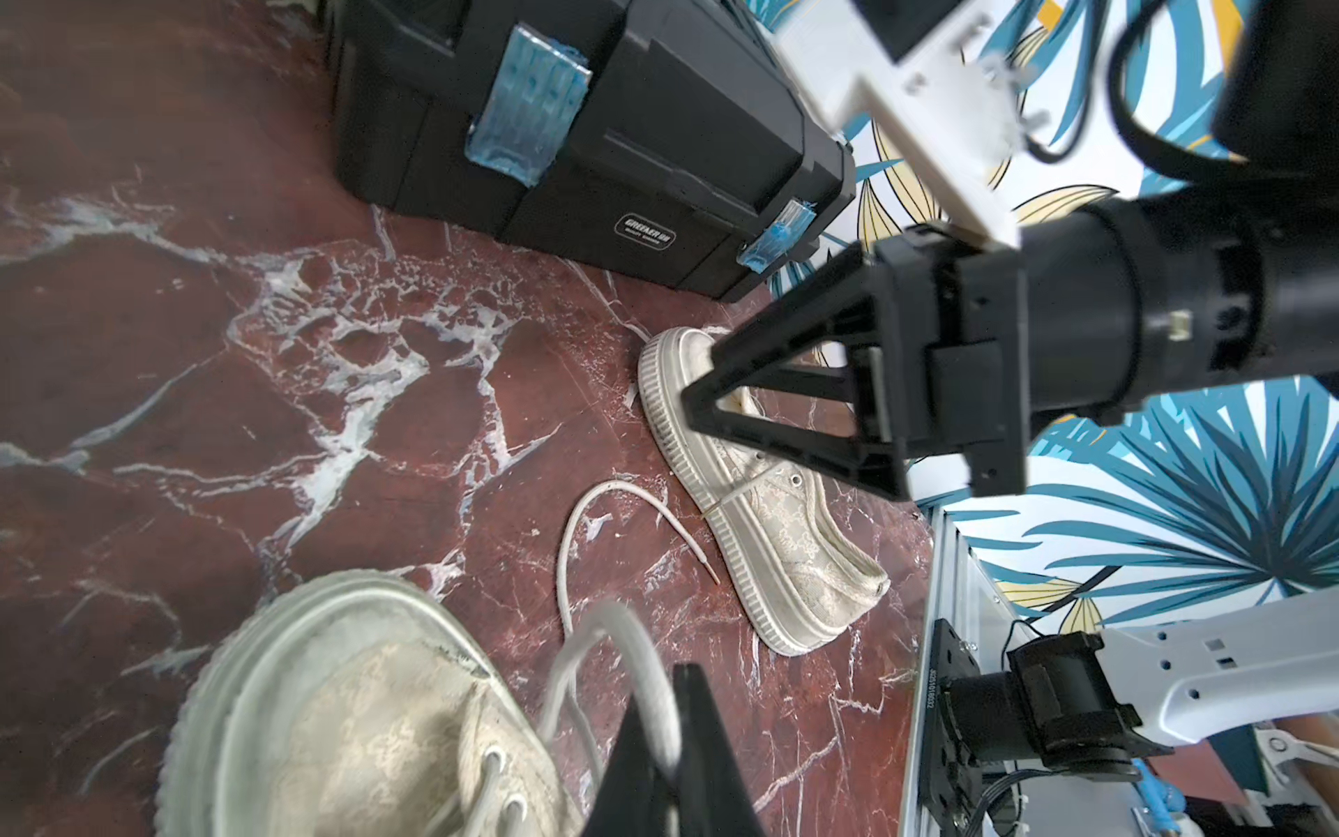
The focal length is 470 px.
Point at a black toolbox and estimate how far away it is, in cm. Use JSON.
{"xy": [694, 146], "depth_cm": 32.8}
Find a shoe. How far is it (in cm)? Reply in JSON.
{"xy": [806, 579], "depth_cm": 31.9}
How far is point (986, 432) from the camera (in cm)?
12.8
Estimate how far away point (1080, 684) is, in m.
0.358
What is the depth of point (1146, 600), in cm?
61.1
